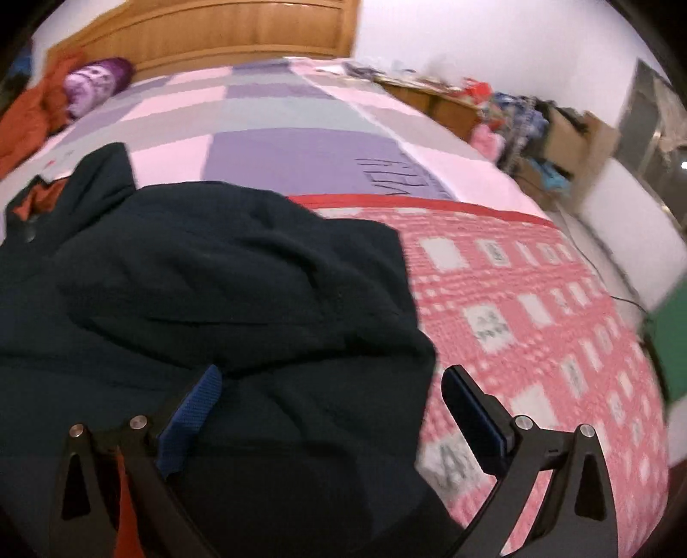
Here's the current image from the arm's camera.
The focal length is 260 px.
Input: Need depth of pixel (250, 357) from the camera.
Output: Estimated at 117 millimeters.
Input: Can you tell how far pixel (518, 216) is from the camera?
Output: Looks like 313 millimeters.
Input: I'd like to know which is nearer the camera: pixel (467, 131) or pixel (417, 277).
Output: Should be pixel (417, 277).
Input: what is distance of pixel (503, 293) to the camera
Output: About 185 millimeters from the camera.
